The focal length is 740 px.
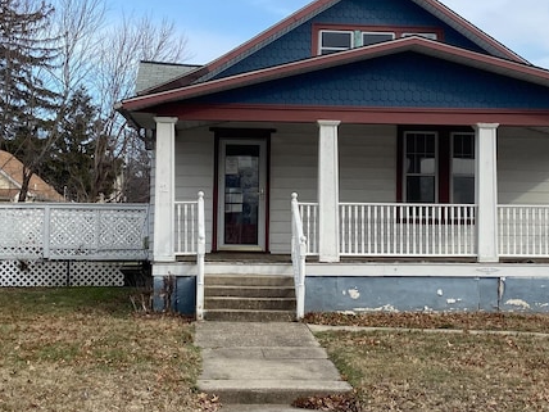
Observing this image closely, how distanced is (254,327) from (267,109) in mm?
3654

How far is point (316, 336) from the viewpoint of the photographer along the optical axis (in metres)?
10.2

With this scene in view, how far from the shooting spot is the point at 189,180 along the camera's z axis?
14558 millimetres

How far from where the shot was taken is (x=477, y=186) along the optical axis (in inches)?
486

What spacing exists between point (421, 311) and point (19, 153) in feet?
113

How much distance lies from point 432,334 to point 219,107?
195 inches

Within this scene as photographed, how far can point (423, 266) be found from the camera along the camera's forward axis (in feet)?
39.8

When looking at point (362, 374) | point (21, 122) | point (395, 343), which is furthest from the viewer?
point (21, 122)

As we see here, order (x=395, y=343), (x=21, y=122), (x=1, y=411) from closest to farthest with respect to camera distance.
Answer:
(x=1, y=411), (x=395, y=343), (x=21, y=122)

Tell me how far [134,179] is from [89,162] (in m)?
2.62

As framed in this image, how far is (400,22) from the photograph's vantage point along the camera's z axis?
49.4ft

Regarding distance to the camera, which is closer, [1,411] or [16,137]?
[1,411]

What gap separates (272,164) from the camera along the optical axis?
14647 mm

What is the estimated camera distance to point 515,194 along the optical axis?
14900mm

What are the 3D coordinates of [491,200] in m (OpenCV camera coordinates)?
(3.69, -0.09, 12.31)

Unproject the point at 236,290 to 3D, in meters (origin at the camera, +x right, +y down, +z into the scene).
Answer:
(-0.59, 1.33, 11.74)

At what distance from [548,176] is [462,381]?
8.53 meters

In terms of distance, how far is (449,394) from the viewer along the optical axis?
7.20 metres

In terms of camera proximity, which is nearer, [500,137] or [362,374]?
[362,374]

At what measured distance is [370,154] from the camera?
1473cm

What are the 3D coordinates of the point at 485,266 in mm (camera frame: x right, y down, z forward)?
(3528, 1010, 12173)

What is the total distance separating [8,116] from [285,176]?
27643 mm
